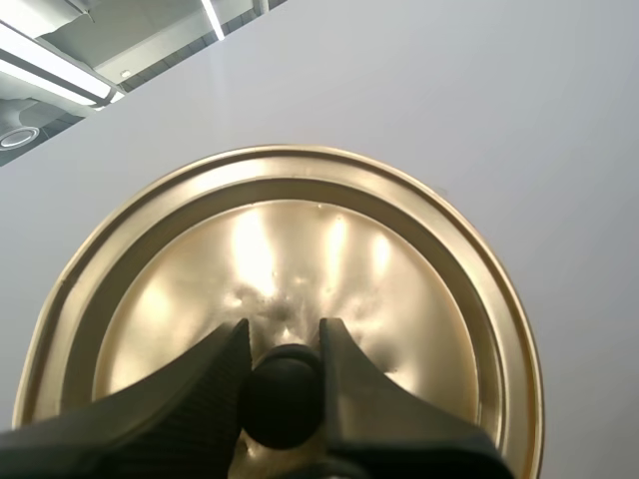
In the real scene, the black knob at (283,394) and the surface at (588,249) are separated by 0.28 meters, point to point.
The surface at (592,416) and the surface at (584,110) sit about 0.25 meters from each other.
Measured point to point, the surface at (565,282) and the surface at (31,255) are 0.40 meters apart.
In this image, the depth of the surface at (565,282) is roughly 0.28 meters.
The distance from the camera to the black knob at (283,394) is 0.11 meters.
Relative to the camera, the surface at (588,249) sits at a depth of 0.29 meters.
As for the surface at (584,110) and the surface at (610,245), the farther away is the surface at (584,110).
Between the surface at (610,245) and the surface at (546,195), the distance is 0.06 meters.
